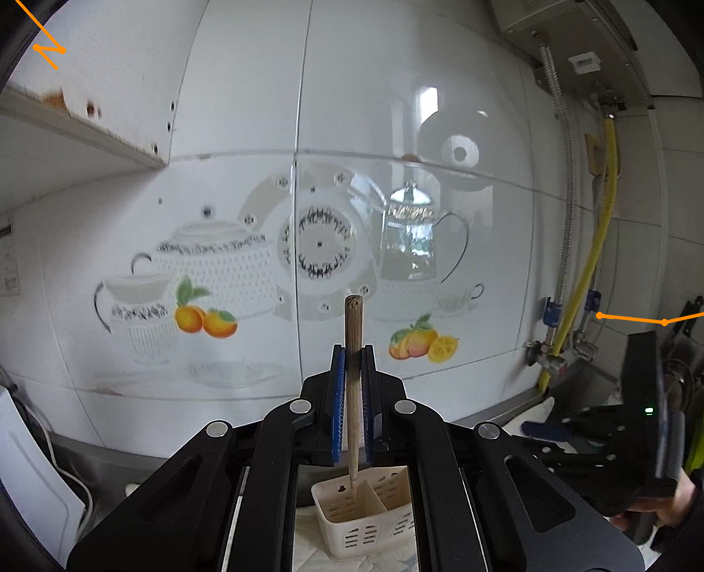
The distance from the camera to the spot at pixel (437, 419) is 7 cm.
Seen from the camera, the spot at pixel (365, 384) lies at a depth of 9 cm.
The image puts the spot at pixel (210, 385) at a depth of 25 cm.
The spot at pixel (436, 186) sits 27 cm from the camera.
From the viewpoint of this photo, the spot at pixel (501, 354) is 37 cm away.
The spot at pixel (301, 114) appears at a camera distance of 22 cm.
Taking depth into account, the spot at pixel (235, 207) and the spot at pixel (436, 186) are 21 cm apart.
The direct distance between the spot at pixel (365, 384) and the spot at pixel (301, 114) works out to 24 cm.
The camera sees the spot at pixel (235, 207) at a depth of 22 cm.
